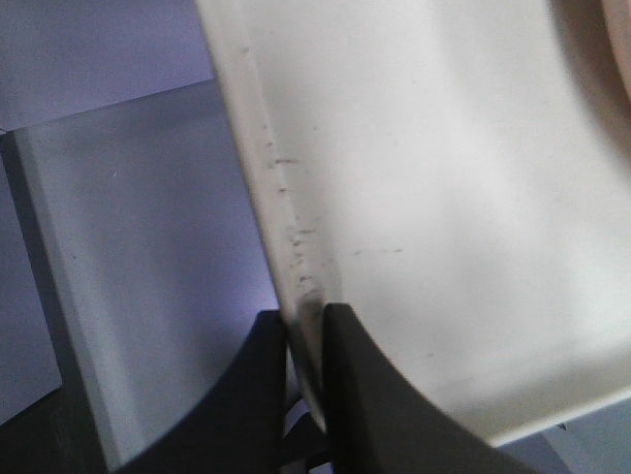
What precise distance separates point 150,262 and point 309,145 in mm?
856

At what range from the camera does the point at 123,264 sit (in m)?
0.92

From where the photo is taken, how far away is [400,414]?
0.249ft

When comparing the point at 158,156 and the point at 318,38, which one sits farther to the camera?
the point at 158,156

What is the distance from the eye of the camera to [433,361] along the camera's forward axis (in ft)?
0.44

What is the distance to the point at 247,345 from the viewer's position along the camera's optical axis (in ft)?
0.32

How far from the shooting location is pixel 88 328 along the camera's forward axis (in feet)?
3.04

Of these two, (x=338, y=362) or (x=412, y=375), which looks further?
(x=412, y=375)

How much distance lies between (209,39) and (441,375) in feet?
0.35

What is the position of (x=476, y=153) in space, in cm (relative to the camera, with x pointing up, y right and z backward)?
(2.2, 4.3, -13.7)

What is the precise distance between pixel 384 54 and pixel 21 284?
917 mm

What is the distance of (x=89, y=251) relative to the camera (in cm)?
92.0

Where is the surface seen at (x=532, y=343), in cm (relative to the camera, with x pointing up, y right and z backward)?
(-3.2, 6.5, -15.9)

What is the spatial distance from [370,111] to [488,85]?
0.110ft

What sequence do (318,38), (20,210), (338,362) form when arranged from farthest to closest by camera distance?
(20,210) > (318,38) > (338,362)

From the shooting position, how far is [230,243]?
0.95 m

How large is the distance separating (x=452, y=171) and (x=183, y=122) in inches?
34.31

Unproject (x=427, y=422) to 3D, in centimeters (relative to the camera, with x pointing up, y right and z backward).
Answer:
(-2.6, 1.6, -7.4)

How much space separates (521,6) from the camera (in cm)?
13.8

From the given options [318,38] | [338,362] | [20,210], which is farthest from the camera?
[20,210]

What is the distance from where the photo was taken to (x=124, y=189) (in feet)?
3.05

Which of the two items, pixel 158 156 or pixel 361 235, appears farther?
pixel 158 156

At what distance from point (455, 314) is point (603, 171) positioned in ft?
0.19
